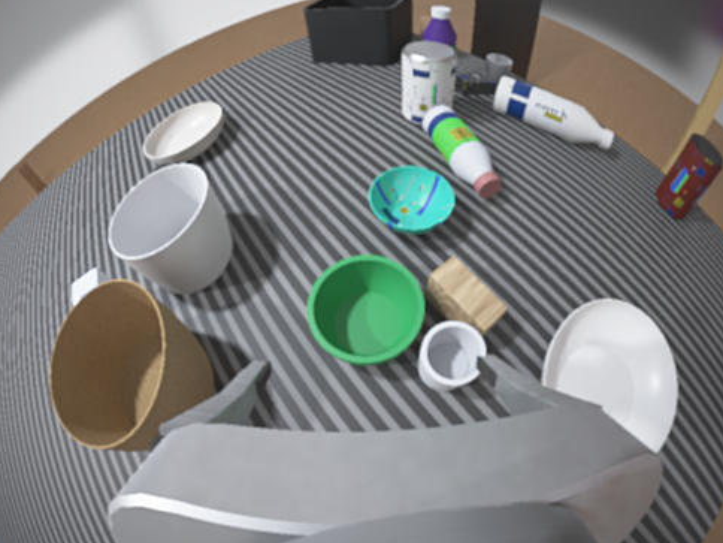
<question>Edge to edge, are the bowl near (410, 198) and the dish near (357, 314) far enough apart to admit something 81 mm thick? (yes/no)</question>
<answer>no</answer>
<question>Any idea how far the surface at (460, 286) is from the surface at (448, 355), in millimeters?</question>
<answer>60 mm</answer>
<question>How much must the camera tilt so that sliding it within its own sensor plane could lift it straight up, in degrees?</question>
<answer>60 deg</answer>
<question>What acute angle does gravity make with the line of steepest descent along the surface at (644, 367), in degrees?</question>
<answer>52 deg</answer>
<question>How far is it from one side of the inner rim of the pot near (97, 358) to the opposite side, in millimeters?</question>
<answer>139 mm</answer>
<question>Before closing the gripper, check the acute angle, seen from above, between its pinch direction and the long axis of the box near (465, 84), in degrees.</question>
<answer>6 deg</answer>
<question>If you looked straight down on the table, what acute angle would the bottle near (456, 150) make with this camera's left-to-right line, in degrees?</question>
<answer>75 deg</answer>
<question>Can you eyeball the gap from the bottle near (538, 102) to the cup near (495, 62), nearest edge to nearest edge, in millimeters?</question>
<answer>53 mm</answer>
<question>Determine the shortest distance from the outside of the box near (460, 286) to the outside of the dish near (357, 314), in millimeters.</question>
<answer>13 mm</answer>
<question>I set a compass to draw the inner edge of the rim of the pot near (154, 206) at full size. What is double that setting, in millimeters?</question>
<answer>119 mm</answer>
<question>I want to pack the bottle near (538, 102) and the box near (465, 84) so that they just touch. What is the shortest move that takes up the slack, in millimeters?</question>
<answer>23 mm</answer>
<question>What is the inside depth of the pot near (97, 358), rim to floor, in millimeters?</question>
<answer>92 mm</answer>
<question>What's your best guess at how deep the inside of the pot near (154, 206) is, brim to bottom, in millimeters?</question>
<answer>87 mm</answer>
